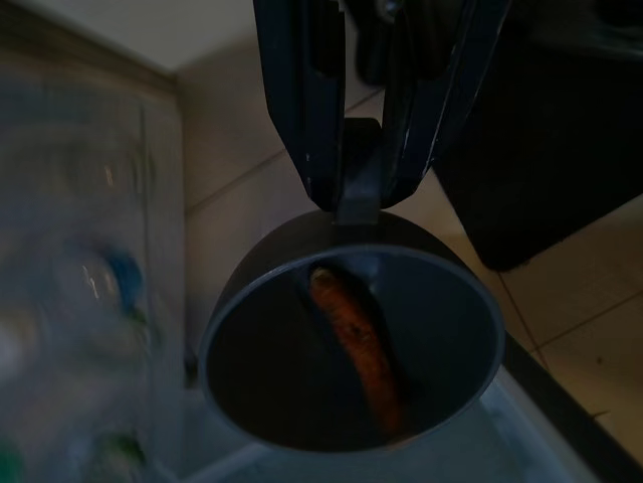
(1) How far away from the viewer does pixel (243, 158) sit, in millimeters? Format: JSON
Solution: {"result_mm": 684}
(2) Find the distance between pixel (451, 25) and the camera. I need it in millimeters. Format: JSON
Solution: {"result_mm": 67}
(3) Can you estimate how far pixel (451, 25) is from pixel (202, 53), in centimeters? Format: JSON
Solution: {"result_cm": 65.2}
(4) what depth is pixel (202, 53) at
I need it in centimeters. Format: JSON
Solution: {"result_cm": 62.2}
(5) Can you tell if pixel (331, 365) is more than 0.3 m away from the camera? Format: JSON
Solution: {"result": false}
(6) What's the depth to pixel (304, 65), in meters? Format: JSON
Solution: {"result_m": 0.066}
